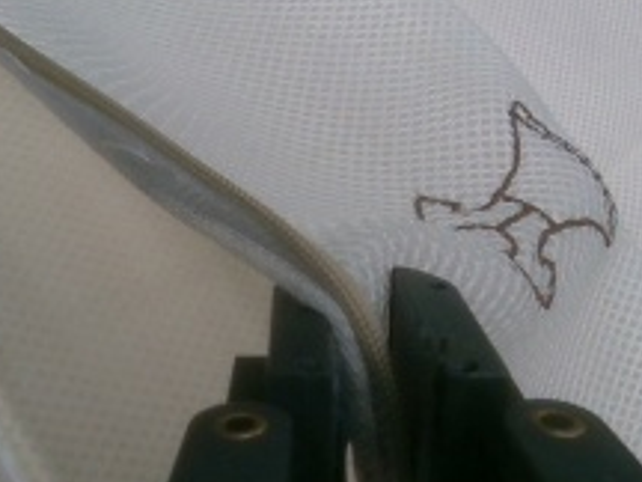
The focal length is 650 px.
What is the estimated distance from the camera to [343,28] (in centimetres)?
25.7

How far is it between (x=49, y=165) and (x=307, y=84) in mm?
96

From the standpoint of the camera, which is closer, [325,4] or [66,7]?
[66,7]

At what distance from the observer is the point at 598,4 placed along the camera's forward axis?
33.7 centimetres

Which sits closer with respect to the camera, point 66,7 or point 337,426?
point 337,426

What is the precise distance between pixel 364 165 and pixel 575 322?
0.322ft

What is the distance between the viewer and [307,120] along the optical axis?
0.233m

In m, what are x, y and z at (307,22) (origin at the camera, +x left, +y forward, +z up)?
(0.005, 0.253, 0.084)

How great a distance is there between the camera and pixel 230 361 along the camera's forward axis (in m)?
0.189

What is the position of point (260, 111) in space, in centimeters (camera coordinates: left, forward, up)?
(2.2, 22.9, 4.5)

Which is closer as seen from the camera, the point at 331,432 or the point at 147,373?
the point at 331,432

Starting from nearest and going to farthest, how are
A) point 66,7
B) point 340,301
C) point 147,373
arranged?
point 340,301 < point 147,373 < point 66,7

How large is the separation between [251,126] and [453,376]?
0.166 m

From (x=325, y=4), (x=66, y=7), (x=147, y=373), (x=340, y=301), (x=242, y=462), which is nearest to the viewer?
(x=242, y=462)

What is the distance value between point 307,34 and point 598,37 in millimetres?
162

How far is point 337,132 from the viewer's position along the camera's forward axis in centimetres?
23.5

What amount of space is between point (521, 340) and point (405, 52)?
0.396 feet

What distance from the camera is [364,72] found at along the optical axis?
0.250m

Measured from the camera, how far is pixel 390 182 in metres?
0.230

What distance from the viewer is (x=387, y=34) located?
263 mm

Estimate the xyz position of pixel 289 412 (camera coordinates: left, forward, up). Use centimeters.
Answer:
(0.4, 7.7, -2.1)

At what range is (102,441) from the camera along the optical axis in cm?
16.7

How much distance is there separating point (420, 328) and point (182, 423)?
0.365 ft
